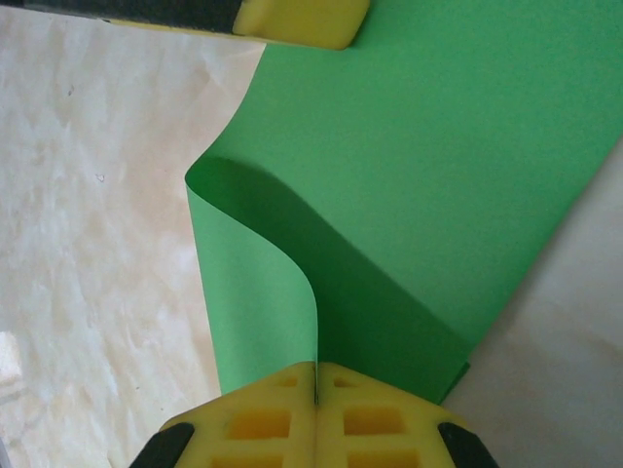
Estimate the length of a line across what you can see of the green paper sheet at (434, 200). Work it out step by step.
Physical span ≈ 10.8 cm
Opposite edges: (190, 200), (573, 200)
Apparent span = 573 − 190 = 383 px
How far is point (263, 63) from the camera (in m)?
0.12
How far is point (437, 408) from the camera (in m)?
0.07
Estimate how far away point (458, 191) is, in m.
0.09
